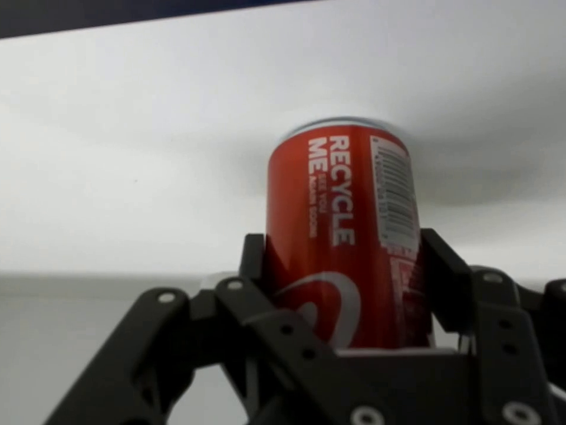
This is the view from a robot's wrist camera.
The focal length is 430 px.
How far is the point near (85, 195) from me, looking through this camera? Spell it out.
Two hundred twenty-eight millimetres
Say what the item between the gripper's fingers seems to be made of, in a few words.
Thin metal, likely aluminium
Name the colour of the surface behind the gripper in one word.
White
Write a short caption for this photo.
Robot gripper holding a red can
